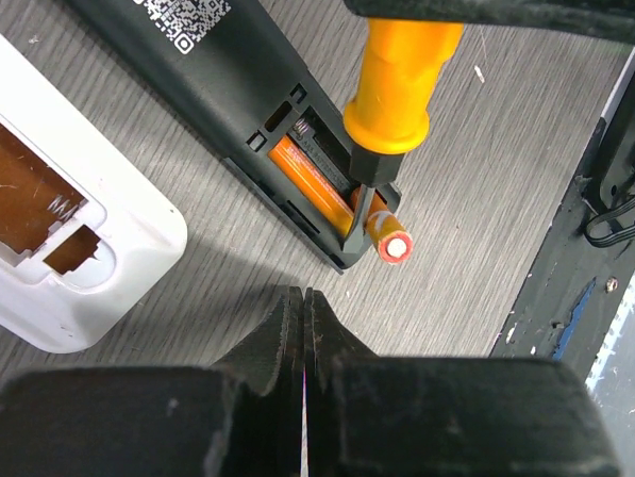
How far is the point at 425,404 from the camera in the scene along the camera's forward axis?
32 millimetres

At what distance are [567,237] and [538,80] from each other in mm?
93

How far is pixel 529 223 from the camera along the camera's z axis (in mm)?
221

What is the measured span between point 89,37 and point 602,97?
0.255 metres

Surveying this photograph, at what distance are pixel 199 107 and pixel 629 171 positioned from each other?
0.253 meters

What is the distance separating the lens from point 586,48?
0.219m

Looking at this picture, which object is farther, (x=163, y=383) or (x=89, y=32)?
(x=89, y=32)

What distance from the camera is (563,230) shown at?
238 millimetres

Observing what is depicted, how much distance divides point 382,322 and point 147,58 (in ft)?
0.430

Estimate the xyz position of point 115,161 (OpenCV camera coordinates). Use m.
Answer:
(-0.049, -0.018, 0.099)

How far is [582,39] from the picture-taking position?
8.52 inches

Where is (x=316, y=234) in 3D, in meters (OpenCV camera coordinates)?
(0.000, -0.001, 0.142)

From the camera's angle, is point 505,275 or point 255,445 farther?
point 505,275

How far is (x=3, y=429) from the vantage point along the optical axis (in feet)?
0.099

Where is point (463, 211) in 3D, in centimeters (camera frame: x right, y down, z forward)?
(6.7, -1.2, 19.3)

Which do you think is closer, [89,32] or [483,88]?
[89,32]

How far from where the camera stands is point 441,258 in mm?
191

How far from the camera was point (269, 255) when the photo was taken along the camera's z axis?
14.6 centimetres

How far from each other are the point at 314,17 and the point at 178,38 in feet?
0.175

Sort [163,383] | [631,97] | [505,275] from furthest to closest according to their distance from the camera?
[631,97] → [505,275] → [163,383]

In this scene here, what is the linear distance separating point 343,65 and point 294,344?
0.102 m

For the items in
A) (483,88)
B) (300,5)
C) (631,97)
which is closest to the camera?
(300,5)

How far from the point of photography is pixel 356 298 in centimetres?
17.0
